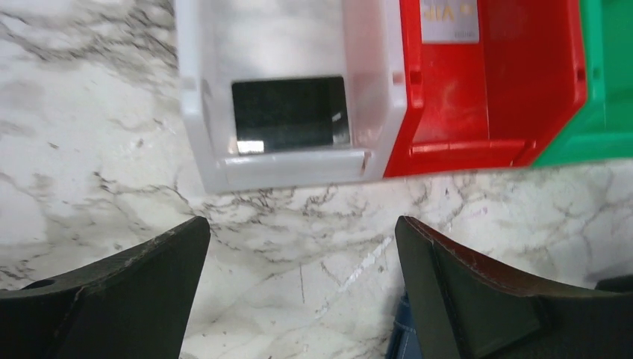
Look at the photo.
What's the distance to point (x=183, y=230) from the camera position? (in cm)
=> 12.0 centimeters.
Can you tell if point (x=104, y=174) is closer to the camera than point (x=616, y=118)?
=> Yes.
Which is farther out, point (x=56, y=280) or point (x=243, y=73)?
=> Point (x=243, y=73).
20 centimeters: is point (x=343, y=105) farther than that from the camera?
=> Yes.
what is distance between point (x=104, y=174) and point (x=56, y=280)
(in cm)
=> 17.6 centimeters.
